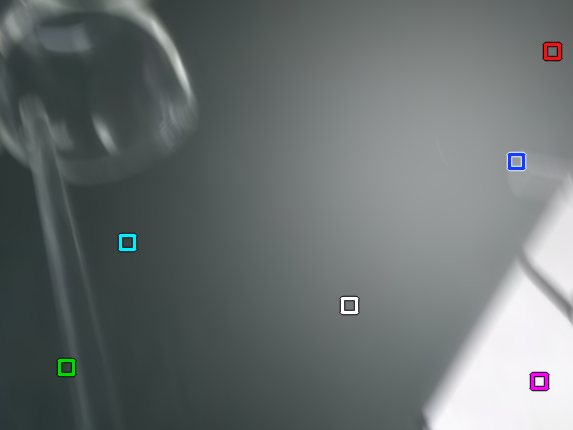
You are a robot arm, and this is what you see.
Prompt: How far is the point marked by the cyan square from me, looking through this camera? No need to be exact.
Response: The depth is 0.49 metres.

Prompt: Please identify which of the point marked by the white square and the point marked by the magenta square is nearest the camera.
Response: The point marked by the white square.

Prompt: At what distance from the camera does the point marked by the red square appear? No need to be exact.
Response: 0.50 metres from the camera.

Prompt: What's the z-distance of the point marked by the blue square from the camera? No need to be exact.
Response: It's roughly 0.54 metres from the lens.

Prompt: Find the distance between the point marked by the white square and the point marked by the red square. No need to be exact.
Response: About 0.19 metres, straight-line.

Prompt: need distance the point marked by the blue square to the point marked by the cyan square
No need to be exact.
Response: Around 0.23 metres, point to point.

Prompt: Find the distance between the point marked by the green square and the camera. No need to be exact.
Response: Depth: 0.53 metres.

